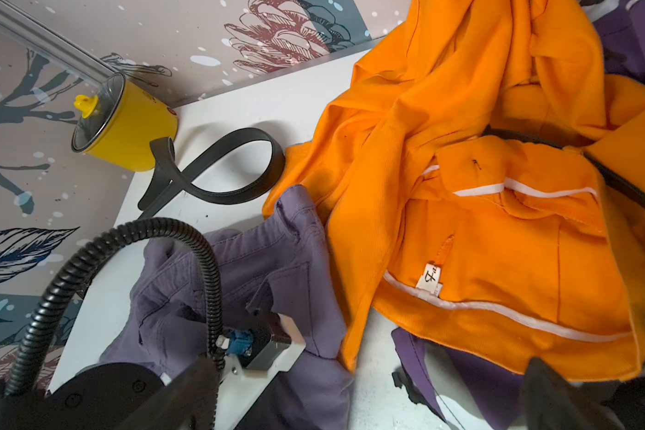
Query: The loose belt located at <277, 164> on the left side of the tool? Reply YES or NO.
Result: YES
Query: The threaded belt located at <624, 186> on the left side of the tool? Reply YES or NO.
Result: NO
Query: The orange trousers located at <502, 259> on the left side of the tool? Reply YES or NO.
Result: NO
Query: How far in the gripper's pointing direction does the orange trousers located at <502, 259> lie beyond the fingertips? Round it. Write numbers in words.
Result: seventeen centimetres
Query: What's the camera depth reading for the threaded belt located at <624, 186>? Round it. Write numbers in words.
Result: twenty-two centimetres
